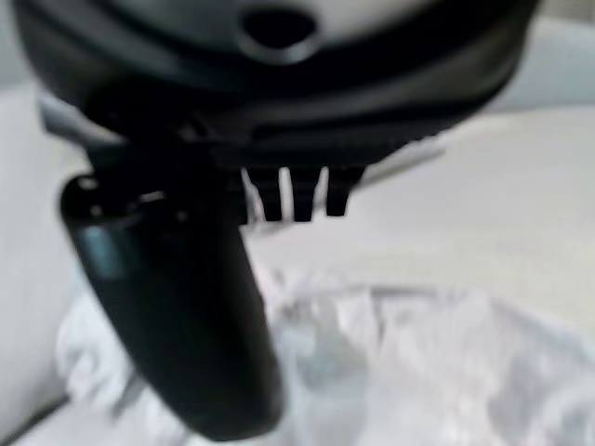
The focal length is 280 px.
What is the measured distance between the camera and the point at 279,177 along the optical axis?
4.45 inches

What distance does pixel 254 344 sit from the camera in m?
0.087

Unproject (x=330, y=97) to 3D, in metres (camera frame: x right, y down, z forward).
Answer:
(0.006, -0.024, 0.049)

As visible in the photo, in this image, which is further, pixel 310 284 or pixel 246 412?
pixel 310 284

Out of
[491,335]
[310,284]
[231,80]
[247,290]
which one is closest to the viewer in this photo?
[231,80]

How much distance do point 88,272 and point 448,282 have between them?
0.977 feet

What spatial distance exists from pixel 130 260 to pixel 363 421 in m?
0.210

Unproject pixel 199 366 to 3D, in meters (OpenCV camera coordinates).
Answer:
(-0.027, 0.037, 0.077)

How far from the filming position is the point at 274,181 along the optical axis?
0.112m

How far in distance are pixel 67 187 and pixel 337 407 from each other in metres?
0.222

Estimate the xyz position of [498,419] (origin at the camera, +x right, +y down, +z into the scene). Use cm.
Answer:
(13.2, 12.2, 18.2)

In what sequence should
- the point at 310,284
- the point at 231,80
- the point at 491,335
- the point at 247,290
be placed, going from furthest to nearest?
the point at 310,284, the point at 491,335, the point at 247,290, the point at 231,80

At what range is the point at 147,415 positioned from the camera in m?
0.232

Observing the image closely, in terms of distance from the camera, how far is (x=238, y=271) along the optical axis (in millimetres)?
78

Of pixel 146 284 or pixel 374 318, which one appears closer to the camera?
pixel 146 284

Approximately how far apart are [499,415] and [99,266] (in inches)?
9.55

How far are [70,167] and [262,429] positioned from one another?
1.235ft

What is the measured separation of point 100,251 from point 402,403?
225 mm

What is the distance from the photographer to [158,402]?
0.236 m

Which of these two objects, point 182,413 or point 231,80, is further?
point 182,413

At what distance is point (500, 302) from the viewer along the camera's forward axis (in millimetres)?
247

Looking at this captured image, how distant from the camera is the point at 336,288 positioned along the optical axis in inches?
12.36

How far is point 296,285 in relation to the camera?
32.8 centimetres
